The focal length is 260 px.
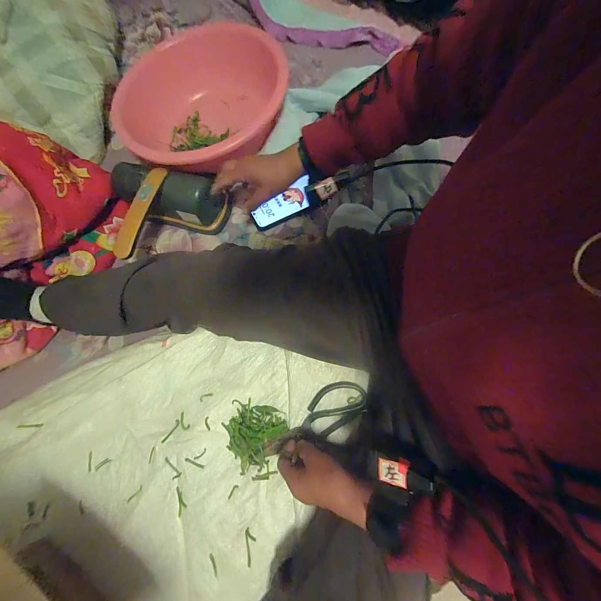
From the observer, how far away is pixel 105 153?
23.91 inches

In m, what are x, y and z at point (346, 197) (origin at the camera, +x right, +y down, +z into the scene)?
(0.088, -0.200, 0.512)

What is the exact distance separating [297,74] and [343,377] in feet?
2.305

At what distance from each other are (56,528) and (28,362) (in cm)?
27.0

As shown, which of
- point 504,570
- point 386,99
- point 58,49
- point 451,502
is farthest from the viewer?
point 58,49

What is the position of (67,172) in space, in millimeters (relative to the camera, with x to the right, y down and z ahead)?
(-397, -218, 452)

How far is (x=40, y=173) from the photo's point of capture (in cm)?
41.9

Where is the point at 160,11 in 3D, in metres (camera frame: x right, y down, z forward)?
(-0.382, -0.787, 0.721)

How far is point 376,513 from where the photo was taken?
0.281 meters

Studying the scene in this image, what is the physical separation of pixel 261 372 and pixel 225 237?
0.883 ft

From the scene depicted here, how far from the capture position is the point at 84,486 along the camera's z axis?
0.413m

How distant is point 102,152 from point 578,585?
3.083 feet

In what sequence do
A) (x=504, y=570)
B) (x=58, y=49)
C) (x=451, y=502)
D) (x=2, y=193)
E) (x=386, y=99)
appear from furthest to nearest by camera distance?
1. (x=58, y=49)
2. (x=2, y=193)
3. (x=386, y=99)
4. (x=451, y=502)
5. (x=504, y=570)

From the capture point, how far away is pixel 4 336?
43.8cm

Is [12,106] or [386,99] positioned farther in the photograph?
[12,106]

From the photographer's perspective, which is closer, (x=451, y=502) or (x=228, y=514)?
(x=451, y=502)

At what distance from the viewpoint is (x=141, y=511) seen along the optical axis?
0.404 m

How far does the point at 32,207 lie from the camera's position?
1.353 ft

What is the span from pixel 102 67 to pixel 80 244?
421mm

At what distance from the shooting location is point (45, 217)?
42.6cm

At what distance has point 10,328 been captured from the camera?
443 millimetres

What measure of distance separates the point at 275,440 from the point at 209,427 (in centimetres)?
10.9

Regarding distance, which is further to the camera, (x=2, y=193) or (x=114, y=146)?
(x=114, y=146)
